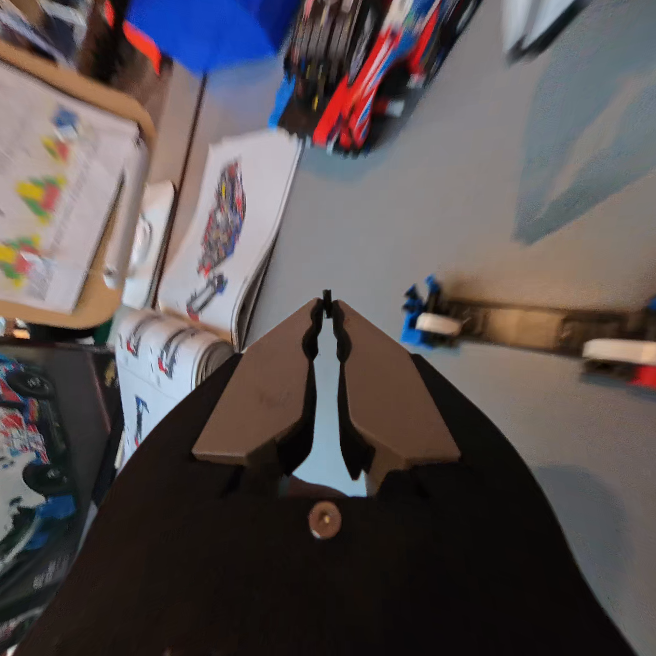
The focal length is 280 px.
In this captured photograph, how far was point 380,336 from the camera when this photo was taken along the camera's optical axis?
0.10 m

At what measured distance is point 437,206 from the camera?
19.9cm

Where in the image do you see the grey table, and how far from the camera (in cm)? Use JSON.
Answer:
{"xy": [408, 220], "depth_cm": 21.1}

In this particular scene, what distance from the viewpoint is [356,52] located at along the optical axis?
0.631 feet

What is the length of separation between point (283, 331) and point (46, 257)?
1.429ft

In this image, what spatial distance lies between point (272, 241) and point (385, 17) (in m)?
0.19

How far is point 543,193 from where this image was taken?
16.3 centimetres

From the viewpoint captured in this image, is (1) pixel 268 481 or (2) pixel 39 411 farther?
(2) pixel 39 411

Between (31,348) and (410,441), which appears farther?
(31,348)

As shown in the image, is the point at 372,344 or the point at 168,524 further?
the point at 372,344

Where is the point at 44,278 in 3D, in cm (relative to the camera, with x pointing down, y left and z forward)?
(-6.3, 36.4, 35.4)

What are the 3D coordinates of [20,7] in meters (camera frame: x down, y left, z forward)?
(-1.315, 1.259, 1.128)

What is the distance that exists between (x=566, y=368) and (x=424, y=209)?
13.6 centimetres

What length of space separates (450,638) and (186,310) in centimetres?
36.6

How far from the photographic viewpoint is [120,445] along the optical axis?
0.44 metres

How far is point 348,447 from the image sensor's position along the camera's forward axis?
7.5 cm

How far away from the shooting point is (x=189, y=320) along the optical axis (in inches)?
13.45

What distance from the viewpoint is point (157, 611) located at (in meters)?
0.04
